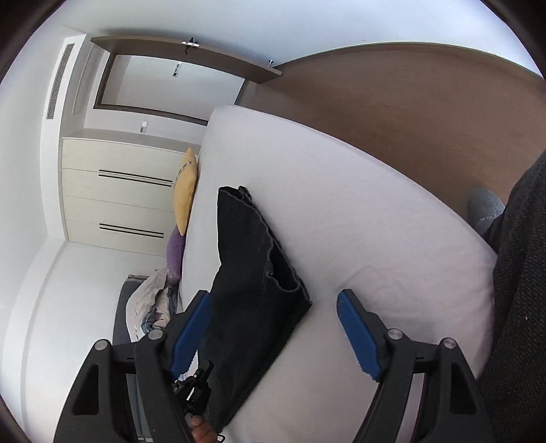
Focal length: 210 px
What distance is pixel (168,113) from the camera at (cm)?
Around 224.3 cm
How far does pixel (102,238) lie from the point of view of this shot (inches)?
Around 88.6 in
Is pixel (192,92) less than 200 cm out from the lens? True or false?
False
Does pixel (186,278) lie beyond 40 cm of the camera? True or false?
True
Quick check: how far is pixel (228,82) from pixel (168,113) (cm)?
Around 140.6 cm
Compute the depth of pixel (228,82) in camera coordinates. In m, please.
Around 2.920 m
